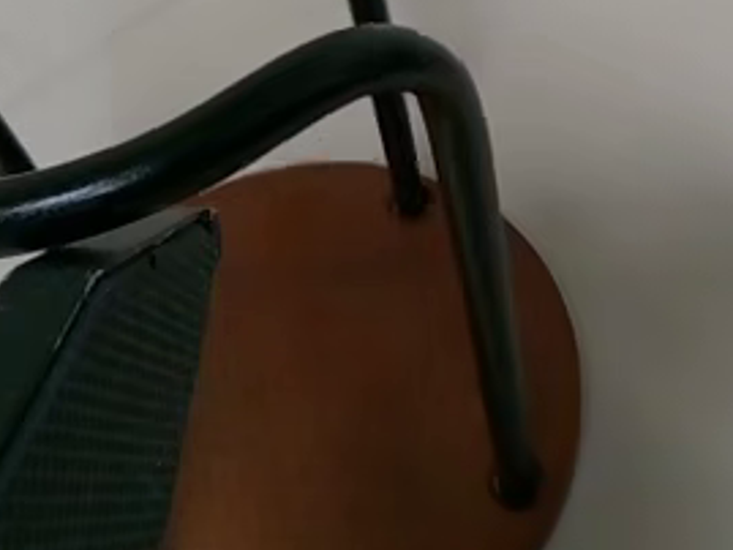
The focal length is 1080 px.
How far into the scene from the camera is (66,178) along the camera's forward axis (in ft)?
0.280

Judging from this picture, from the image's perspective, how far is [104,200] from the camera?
85 mm

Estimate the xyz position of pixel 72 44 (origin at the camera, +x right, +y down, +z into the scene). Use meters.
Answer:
(-0.076, -0.061, 0.283)

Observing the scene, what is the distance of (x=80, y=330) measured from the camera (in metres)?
0.075

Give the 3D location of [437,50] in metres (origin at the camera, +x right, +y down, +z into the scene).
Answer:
(0.007, -0.022, 0.105)

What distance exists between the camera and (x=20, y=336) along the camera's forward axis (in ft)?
0.244

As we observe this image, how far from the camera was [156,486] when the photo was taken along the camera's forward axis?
90mm

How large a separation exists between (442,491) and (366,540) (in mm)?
16

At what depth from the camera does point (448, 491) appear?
203mm

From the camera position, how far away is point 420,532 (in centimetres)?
20.0

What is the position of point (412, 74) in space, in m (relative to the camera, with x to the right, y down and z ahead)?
(0.005, -0.019, 0.103)

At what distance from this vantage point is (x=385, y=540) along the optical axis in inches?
7.91

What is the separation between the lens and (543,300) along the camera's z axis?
0.218 meters

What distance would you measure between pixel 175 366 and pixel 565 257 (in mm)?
144
